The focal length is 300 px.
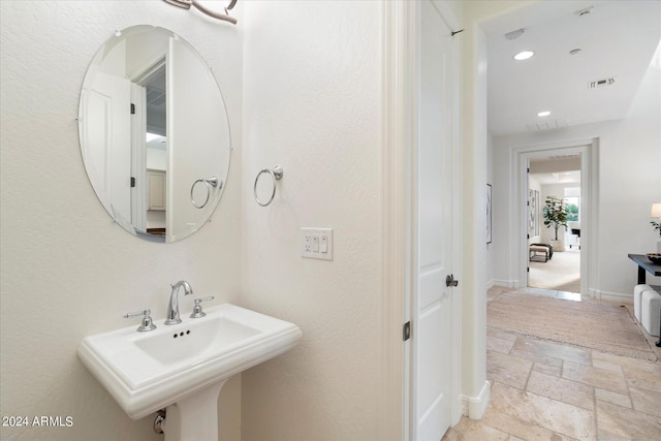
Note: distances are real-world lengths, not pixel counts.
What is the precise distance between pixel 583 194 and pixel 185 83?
5.83m

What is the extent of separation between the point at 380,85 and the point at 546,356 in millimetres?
2964

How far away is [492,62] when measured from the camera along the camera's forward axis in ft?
9.43

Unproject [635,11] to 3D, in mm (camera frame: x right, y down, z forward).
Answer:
(2131, -1457, 2113)

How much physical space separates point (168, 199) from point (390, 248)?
986mm

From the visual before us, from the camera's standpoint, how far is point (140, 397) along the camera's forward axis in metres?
0.77

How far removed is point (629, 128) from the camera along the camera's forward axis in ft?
14.1

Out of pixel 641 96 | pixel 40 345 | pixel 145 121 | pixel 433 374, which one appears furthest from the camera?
pixel 641 96

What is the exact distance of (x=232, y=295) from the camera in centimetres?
154

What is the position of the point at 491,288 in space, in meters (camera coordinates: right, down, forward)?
(2.75, 1.17, 5.19)

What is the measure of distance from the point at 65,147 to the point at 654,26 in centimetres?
374

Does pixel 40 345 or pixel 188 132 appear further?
pixel 188 132

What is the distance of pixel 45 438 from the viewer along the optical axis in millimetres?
992

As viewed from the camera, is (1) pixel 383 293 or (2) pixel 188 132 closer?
(1) pixel 383 293

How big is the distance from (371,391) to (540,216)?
40.9ft

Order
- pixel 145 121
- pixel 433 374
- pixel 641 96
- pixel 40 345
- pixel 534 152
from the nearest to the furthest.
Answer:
1. pixel 40 345
2. pixel 145 121
3. pixel 433 374
4. pixel 641 96
5. pixel 534 152

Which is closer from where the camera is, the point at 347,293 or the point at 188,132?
the point at 347,293

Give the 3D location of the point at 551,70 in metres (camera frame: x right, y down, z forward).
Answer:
(2.18, -1.48, 2.99)

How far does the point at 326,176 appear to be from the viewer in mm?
1217

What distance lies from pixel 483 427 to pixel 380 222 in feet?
5.36

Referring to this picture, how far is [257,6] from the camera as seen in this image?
1.52 meters

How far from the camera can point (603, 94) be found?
353cm

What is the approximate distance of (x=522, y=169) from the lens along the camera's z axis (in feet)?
17.4
